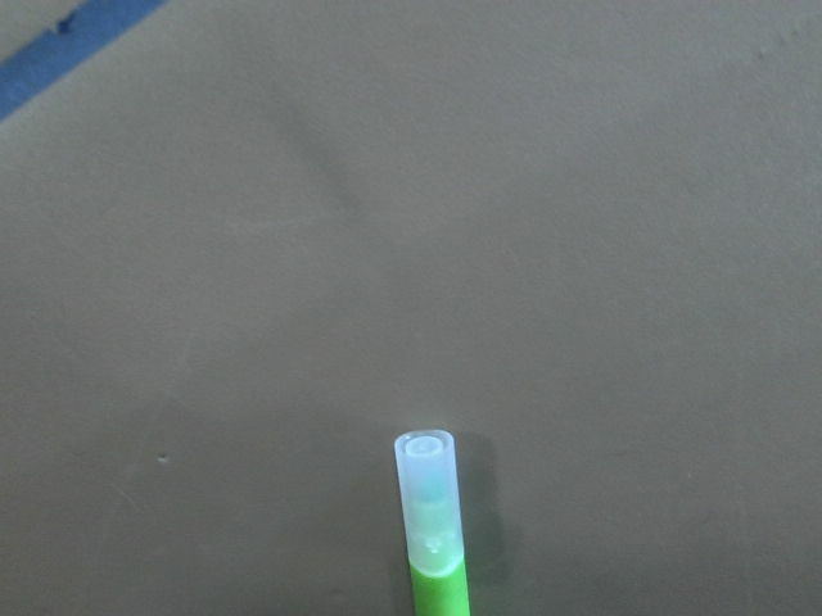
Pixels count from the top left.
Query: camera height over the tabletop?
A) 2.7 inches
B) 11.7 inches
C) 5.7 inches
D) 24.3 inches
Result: C
